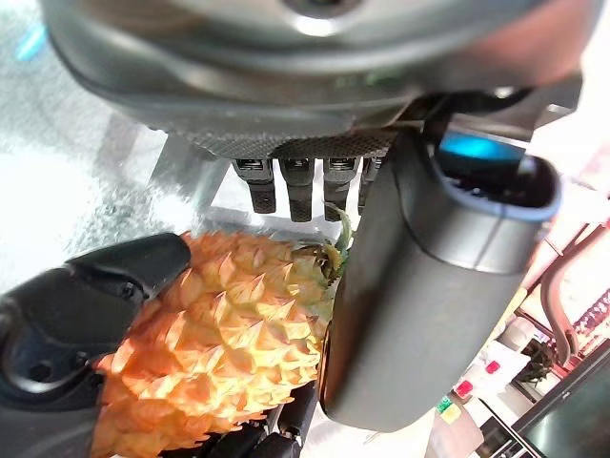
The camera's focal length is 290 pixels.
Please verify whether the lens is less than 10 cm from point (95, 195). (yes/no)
No
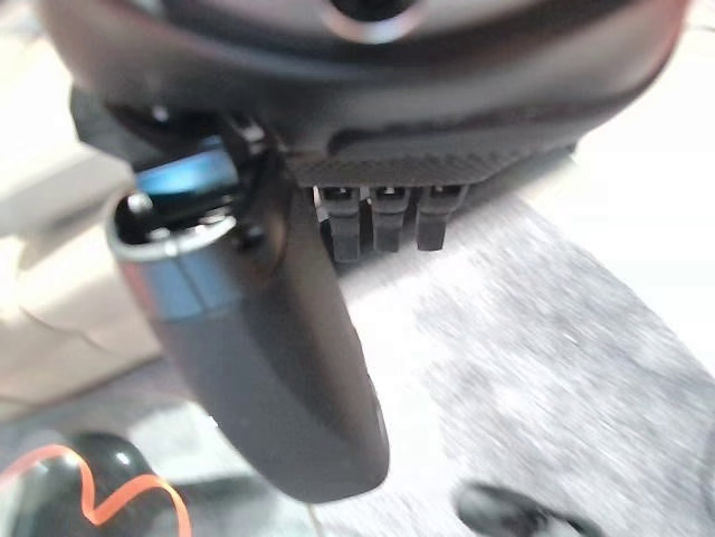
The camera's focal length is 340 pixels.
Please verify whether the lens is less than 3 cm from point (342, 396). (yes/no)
No
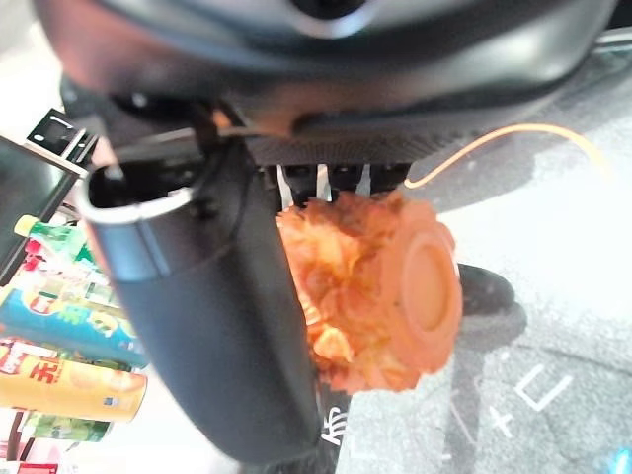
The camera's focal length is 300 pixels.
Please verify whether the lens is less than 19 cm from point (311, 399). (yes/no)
Yes
